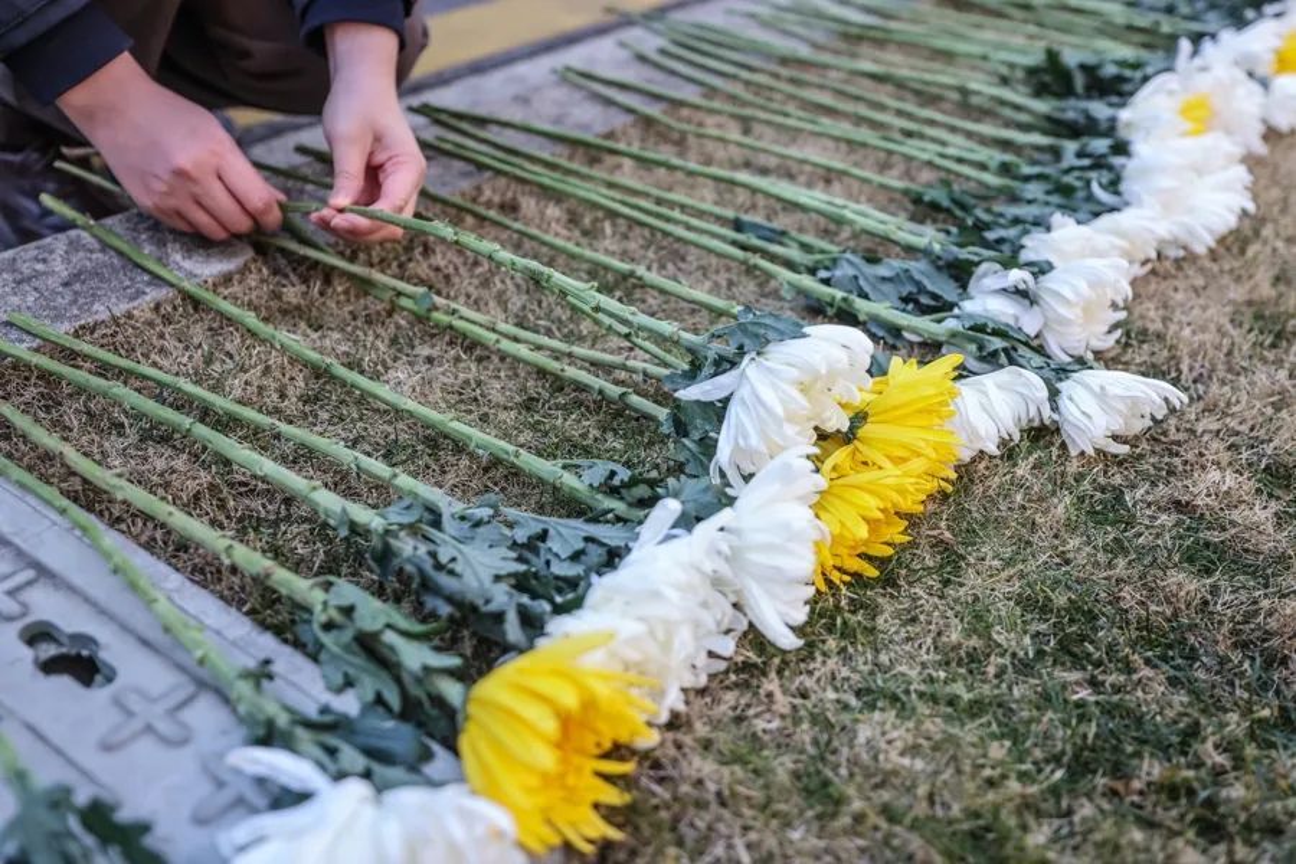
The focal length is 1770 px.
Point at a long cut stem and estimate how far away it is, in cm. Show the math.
Pixel: (352, 376)
Endpoints: (41, 199), (637, 519)
Span in pixels = sqrt((637 - 41)^2 + (519 - 199)^2) = 676 px
Real span: about 37.0 cm
Distance from the camera = focal length * real span / span in pixels = 1770 * 37.0 / 676 = 96.9 cm
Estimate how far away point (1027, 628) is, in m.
0.905
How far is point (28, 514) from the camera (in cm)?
91.0
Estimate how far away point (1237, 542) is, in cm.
96.2
